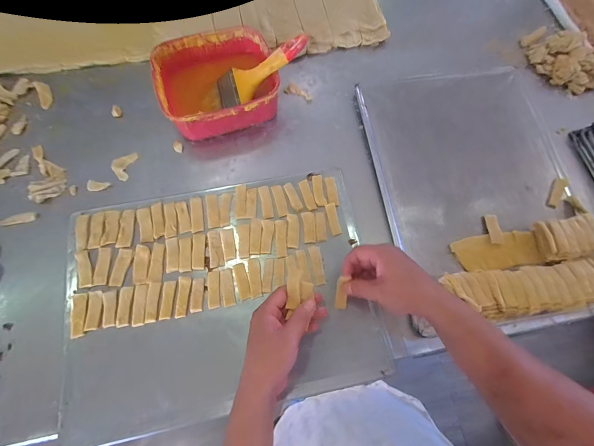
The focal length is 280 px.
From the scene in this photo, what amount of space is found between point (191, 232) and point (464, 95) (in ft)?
1.79

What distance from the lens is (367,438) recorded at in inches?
16.73

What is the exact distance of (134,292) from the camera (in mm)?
425

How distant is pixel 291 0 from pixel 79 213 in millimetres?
589

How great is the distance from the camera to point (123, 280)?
432 mm

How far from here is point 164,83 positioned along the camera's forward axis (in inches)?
19.57

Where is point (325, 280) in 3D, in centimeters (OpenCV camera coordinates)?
(4.4, 8.9, 43.5)

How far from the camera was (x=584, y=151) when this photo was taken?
51.3 centimetres

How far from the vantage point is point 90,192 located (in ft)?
1.56

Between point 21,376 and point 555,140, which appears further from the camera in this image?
point 555,140

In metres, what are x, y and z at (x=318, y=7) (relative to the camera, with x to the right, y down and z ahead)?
(0.045, -0.451, 0.593)

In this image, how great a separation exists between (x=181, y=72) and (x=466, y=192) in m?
0.54

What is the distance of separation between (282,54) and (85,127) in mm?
372

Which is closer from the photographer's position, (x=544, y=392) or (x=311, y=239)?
(x=544, y=392)

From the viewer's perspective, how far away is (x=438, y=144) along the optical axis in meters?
0.50

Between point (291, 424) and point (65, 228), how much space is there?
1.874 ft

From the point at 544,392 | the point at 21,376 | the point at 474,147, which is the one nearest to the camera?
the point at 544,392

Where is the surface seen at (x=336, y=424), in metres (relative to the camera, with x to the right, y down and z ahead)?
(0.071, 0.366, 0.513)

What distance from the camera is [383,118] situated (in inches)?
20.29

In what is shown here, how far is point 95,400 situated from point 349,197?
463 millimetres

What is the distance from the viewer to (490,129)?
510mm

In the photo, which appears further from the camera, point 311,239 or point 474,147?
point 474,147

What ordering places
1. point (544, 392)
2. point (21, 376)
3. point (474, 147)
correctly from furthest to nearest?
point (474, 147) → point (21, 376) → point (544, 392)
